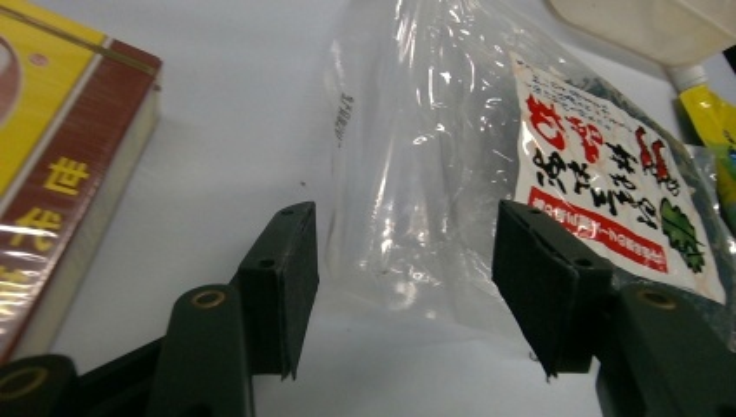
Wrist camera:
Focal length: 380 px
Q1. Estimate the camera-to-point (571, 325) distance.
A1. 2.8 inches

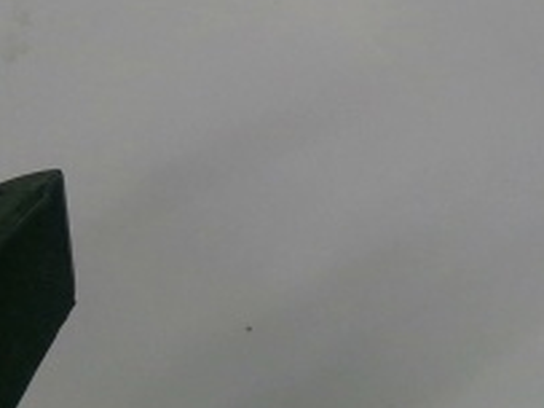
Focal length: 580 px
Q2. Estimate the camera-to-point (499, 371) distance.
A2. 6.4 inches

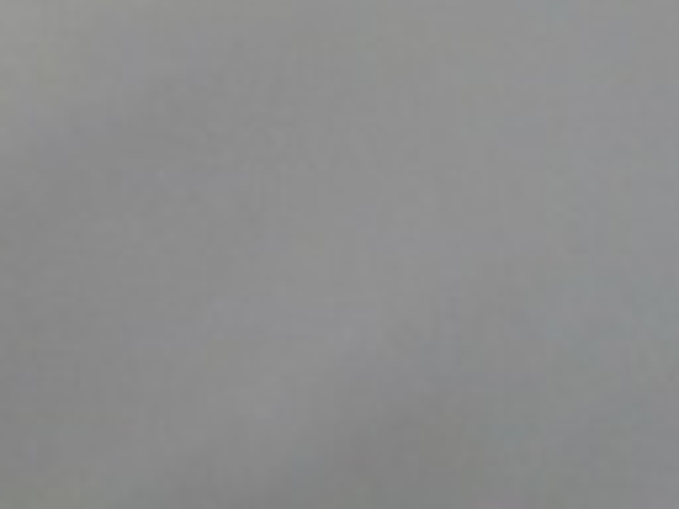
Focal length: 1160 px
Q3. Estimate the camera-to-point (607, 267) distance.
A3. 7.3 inches

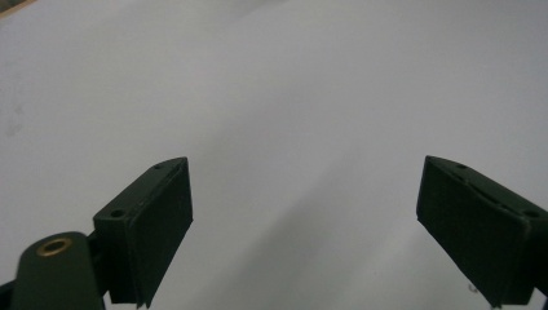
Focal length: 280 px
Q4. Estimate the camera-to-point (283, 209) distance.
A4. 6.2 inches

